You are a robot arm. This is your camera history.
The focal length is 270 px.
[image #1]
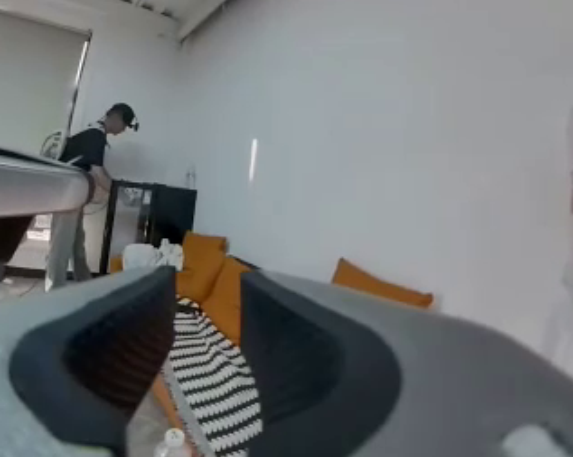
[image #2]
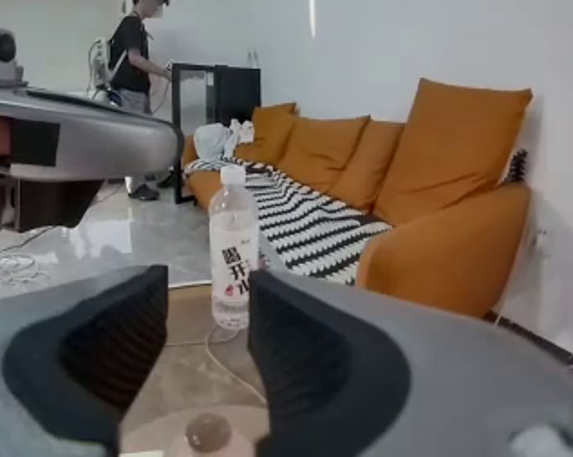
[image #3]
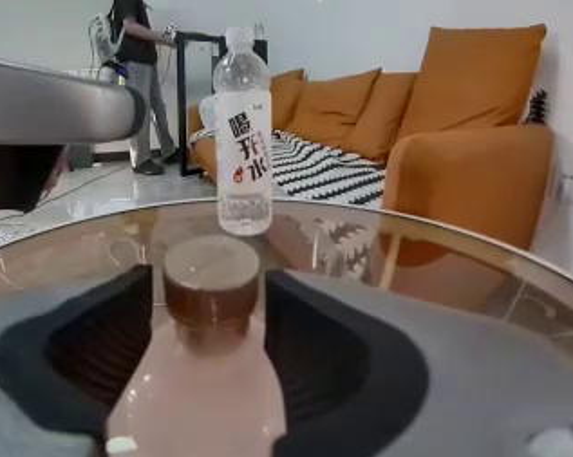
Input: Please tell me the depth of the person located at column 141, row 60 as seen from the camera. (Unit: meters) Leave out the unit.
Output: 1.55
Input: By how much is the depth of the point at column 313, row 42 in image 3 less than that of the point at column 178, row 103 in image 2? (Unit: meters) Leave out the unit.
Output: 0.25
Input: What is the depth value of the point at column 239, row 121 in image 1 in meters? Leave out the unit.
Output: 1.86
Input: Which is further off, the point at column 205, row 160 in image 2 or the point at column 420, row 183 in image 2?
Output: point at column 205, row 160 in image 2
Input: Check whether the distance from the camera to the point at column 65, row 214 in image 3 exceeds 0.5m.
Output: yes
